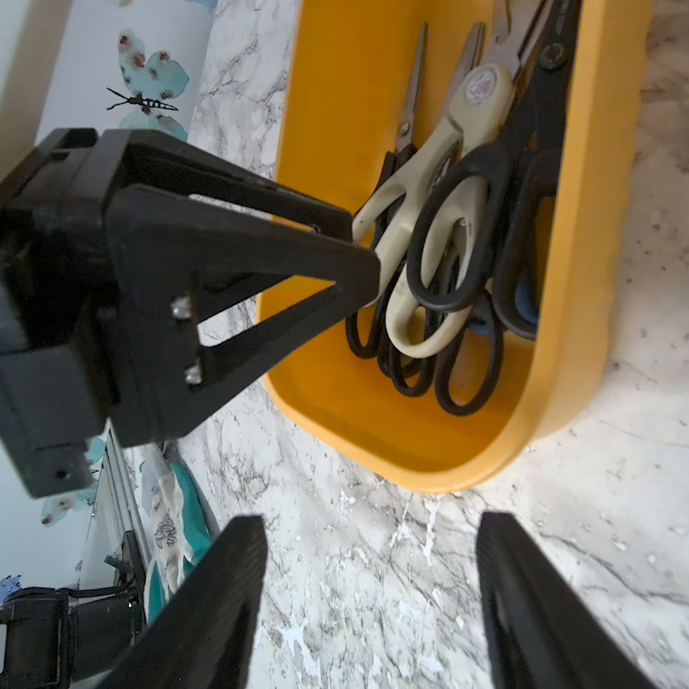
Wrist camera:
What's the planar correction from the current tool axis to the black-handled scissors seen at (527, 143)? right by 5.7 centimetres and up by 6.3 centimetres
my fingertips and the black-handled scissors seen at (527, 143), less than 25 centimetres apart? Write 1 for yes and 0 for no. 1
